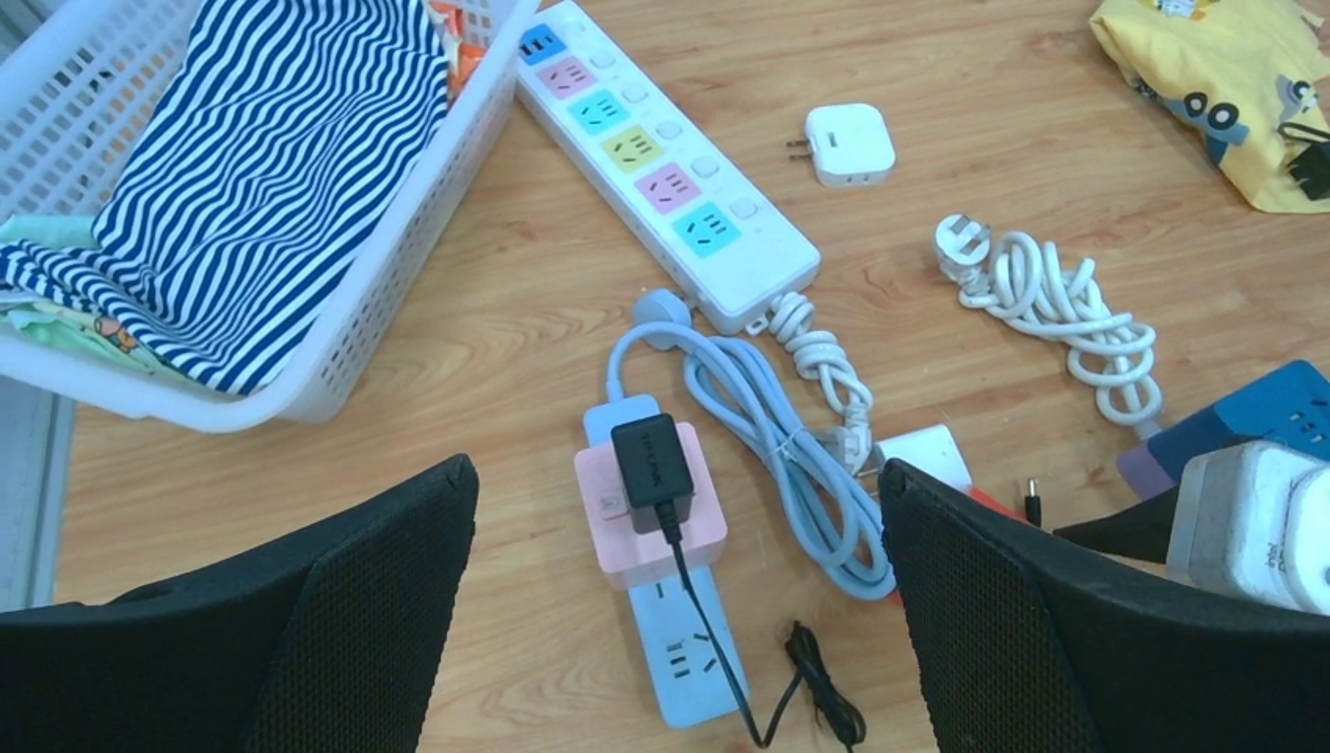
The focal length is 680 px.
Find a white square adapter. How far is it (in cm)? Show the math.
Position in the image: (852, 148)
Edge pixels: (809, 150), (890, 139)
Span in the image = √((890 - 809)² + (150 - 139)²) = 82 px
True span ≈ 5.9 cm
Depth = focal length × true span / span in the image = 680 × 5.9 / 82 = 48.9 cm
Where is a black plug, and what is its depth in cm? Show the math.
Position in the image: (648, 447)
Edge pixels: (642, 420), (672, 543)
Span in the image = √((672 - 642)² + (543 - 420)²) = 127 px
True span ≈ 4.9 cm
Depth = focal length × true span / span in the image = 680 × 4.9 / 127 = 26.2 cm
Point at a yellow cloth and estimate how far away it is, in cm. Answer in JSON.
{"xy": [1220, 58], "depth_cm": 48.8}
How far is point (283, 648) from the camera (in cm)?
7.8
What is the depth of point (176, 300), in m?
0.39
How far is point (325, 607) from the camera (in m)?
0.09
